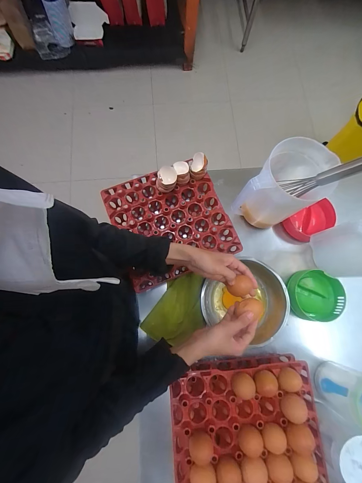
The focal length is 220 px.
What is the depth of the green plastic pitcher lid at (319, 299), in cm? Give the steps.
Endpoints: (288, 296), (346, 296)
Physical span ≈ 14.7 cm
Span in pixels = 346 - 288 = 58 px
Distance from the camera = focal length × physical span / span in pixels = 220 × 14.7 / 58 = 55.8 cm
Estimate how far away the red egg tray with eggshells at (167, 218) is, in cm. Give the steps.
Endpoints: (131, 276), (238, 236)
Physical span ≈ 30.2 cm
Span in pixels = √((238 - 131)² + (276 - 236)²) = 114 px
Distance from the camera = focal length × physical span / span in pixels = 220 × 30.2 / 114 = 58.3 cm
